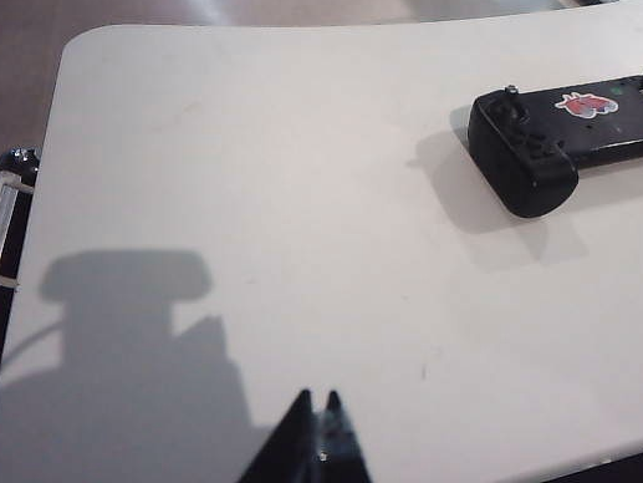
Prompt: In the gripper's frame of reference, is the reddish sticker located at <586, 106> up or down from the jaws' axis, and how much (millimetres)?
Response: down 85 millimetres

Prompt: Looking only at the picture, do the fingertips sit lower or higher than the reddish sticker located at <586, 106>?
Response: lower

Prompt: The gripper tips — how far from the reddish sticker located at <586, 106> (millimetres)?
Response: 416 millimetres

